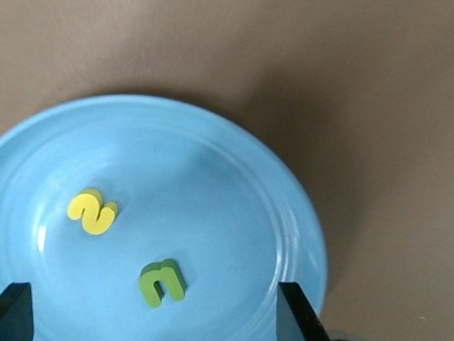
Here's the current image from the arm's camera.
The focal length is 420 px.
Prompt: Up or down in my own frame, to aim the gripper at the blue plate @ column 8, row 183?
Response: Up.

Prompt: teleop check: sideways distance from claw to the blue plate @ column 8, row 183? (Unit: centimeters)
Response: Left by 8.3 centimeters.

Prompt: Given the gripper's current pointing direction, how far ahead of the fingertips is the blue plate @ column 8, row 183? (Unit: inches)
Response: Roughly 2.3 inches.

